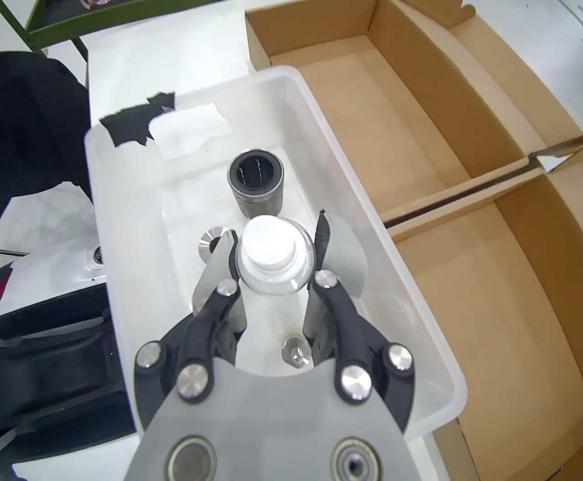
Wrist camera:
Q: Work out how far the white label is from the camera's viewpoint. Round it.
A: 22cm
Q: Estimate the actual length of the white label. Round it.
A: 7cm
